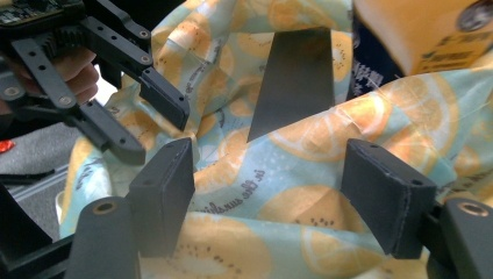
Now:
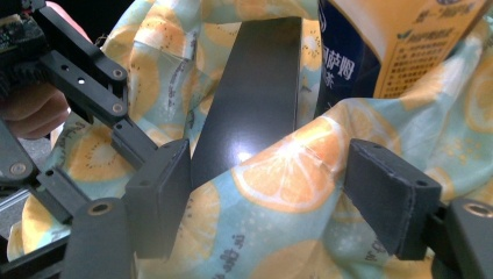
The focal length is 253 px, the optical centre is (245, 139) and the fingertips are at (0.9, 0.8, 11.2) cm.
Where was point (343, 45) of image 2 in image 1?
[373, 61]
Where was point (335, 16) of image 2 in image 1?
[367, 35]
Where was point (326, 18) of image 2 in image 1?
[360, 36]
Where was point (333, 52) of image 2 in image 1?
[363, 66]
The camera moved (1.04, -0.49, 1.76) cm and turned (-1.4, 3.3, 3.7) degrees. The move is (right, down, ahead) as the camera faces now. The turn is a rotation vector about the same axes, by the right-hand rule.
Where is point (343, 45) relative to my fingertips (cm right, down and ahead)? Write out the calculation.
Same point in image 1: (373, 61)
Lens distortion: small
With the camera's turn undone = (373, 61) rotated by (1.4, -3.3, -3.7) degrees = (351, 49)
Shift in x = 351 - 343 = 8 px, too small to triangulate
Estimated depth ~ 9.9 cm
Right of the camera = (x - centre x) * depth / focal length = (343 - 245) * 9.9 / 253 = 3.8 cm
Down from the camera = (y - centre y) * depth / focal length = (45 - 139) * 9.9 / 253 = -3.7 cm
Offset = (right, down, depth) - fingertips = (3.8, -3.7, 9.9) - (0.9, 0.8, 11.2) = (2.9, -4.5, -1.3) cm
Would closing now pinch that exact spot? no
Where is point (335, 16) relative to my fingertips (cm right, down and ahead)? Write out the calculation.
Same point in image 1: (367, 35)
Lens distortion: small
With the camera's turn undone = (367, 35) rotated by (1.4, -3.3, -3.7) degrees = (344, 23)
Shift in x = 344 - 335 = 9 px, too small to triangulate
Estimated depth ~ 9.3 cm
Right of the camera = (x - centre x) * depth / focal length = (335 - 245) * 9.3 / 253 = 3.3 cm
Down from the camera = (y - centre y) * depth / focal length = (16 - 139) * 9.3 / 253 = -4.5 cm
Offset = (right, down, depth) - fingertips = (3.3, -4.5, 9.3) - (0.9, 0.8, 11.2) = (2.4, -5.3, -1.9) cm
Would closing now pinch that exact spot? no
